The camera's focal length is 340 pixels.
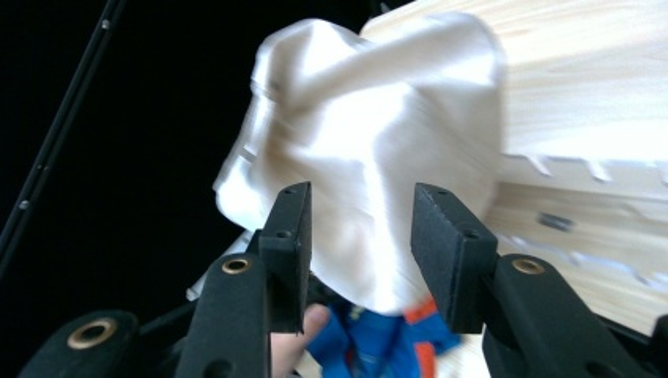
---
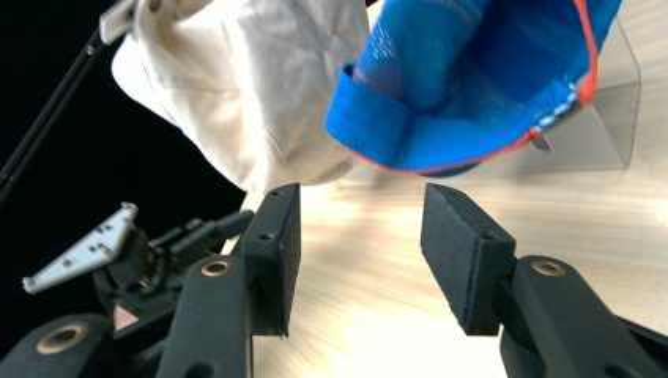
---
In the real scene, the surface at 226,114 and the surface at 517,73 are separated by 18.1 centimetres, point to point.
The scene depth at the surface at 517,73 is 17.6 centimetres.
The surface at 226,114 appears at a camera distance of 23.8 centimetres.
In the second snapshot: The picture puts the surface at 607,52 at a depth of 20.6 centimetres.
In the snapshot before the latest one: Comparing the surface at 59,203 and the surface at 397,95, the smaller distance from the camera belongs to the surface at 397,95.
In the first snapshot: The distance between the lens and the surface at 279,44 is 19.2 centimetres.
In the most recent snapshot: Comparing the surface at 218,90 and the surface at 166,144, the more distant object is the surface at 166,144.
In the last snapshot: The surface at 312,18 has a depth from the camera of 23.3 centimetres.
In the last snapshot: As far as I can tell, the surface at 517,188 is 24.8 centimetres from the camera.
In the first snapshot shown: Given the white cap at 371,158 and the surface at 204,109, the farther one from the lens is the surface at 204,109.
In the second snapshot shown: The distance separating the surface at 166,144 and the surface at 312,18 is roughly 110.0 centimetres.
